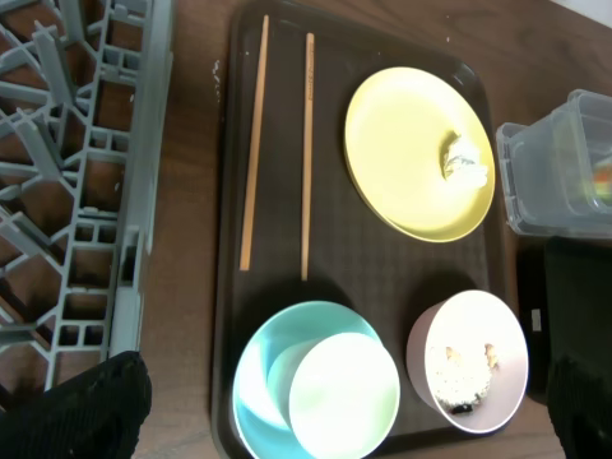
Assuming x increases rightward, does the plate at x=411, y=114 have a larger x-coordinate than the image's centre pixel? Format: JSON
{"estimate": "yes"}

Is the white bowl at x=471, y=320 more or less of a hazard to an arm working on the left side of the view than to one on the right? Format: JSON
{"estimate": "less"}

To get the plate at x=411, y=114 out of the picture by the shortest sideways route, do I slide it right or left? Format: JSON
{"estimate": "right"}

